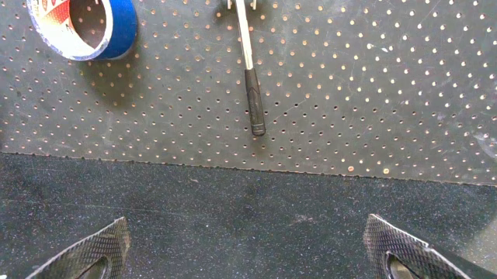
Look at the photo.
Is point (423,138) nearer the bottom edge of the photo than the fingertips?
nope
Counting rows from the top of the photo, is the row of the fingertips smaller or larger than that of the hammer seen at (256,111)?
larger
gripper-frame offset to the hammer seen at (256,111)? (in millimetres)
8 millimetres to the right; 48 millimetres down; 238 millimetres forward
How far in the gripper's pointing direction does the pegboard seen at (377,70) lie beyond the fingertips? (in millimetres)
about 244 millimetres
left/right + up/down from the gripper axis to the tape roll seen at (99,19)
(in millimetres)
183 millimetres to the left; 60 millimetres up
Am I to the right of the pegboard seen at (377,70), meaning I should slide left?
nope
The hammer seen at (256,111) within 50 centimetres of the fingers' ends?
yep
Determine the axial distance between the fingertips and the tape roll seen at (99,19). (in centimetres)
about 26.0 centimetres
